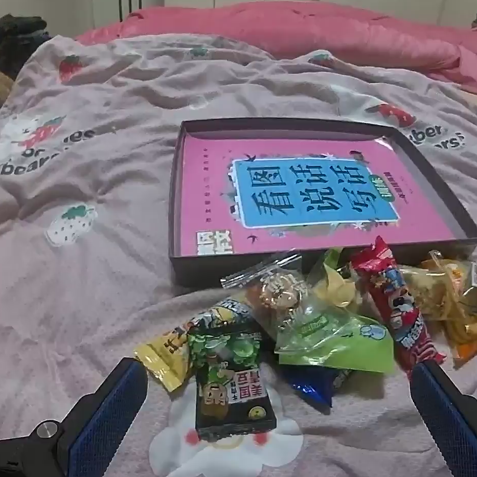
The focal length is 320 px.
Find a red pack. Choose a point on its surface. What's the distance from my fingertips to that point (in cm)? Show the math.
Where the fingertips would meet: at (281, 352), depth ≈ 13.1 cm
Red pack: at (375, 263), depth ≈ 21.6 cm
Ahead = object depth − fingertip depth = 21.6 − 13.1 = 8.5 cm
Right of the fingertips ≈ 6.6 cm
Down from the fingertips ≈ -4.0 cm
Straight-line distance = √(ahead² + right² + down²) = √(8.5² + 6.6² + (-4.0)²) = 11.5 cm
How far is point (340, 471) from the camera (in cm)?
17.1
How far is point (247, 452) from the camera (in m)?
0.175
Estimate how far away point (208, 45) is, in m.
0.528
